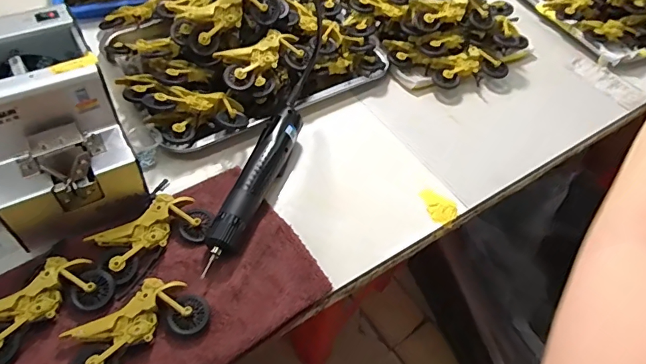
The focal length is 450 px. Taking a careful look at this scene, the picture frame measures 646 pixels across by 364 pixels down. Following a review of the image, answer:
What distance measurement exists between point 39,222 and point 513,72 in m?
0.655

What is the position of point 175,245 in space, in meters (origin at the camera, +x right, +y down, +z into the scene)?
(-0.150, 0.064, 0.447)

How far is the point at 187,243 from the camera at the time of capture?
45.1cm

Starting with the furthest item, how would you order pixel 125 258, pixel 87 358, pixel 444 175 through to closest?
1. pixel 444 175
2. pixel 125 258
3. pixel 87 358

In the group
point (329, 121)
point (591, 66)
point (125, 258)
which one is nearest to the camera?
point (125, 258)

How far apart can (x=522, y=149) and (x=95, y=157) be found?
0.502 meters

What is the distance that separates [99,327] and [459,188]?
0.415m

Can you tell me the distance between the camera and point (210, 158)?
0.531m

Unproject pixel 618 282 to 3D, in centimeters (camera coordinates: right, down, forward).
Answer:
(14.3, 4.9, 22.0)

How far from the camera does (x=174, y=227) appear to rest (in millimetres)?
457

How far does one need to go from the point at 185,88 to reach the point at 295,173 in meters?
0.363

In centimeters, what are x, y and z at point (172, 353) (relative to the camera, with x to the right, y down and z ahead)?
(-13.2, 15.0, 38.6)

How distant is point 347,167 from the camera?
0.881 metres

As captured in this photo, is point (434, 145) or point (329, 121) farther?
point (329, 121)

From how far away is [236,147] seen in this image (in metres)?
0.542

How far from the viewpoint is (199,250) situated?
444mm

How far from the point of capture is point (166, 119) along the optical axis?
518 mm

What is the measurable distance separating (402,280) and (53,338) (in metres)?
0.992

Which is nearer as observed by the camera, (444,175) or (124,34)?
(444,175)

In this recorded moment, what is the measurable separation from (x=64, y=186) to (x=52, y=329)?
12.7 cm

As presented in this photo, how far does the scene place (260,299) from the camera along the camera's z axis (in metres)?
0.423

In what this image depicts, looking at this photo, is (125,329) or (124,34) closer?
(125,329)

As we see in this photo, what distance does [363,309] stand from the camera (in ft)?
3.927
